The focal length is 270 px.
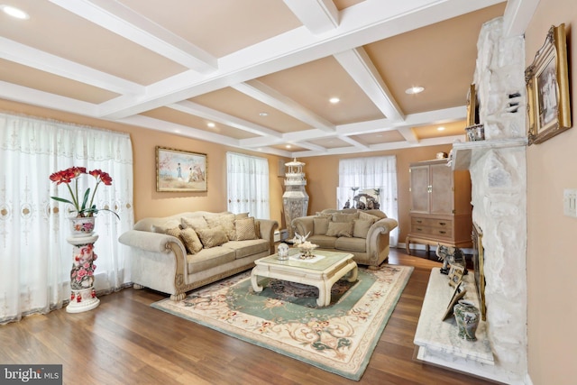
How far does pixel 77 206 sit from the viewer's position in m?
3.03

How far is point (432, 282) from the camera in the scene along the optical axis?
121 inches

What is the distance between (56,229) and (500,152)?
14.4 feet

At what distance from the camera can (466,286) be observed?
9.55 feet

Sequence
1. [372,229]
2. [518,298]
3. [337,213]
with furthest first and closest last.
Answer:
[337,213] → [372,229] → [518,298]

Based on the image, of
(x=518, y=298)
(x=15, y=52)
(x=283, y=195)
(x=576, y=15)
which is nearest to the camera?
(x=576, y=15)

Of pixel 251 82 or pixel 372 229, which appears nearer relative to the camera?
pixel 251 82

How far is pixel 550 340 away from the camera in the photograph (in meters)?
1.32

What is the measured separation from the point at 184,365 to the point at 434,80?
3.49m

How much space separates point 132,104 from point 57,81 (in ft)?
2.27

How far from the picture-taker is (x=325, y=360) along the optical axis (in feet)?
6.71

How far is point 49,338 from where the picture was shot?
2398 millimetres

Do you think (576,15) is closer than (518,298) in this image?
Yes

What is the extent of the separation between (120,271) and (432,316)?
383 centimetres

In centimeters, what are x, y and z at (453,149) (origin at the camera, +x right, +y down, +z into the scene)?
(122, -32, 198)

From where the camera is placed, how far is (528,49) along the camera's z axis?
64.1 inches

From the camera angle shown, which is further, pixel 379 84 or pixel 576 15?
pixel 379 84

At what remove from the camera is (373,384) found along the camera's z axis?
5.90 ft

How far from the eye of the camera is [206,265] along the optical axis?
11.5 ft

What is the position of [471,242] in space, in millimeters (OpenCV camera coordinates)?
(3362, 930, 4957)

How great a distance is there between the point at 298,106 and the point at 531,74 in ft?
7.92

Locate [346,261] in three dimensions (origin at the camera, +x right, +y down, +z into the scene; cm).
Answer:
(77, 92, 357)

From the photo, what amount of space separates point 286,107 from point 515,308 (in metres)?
2.83
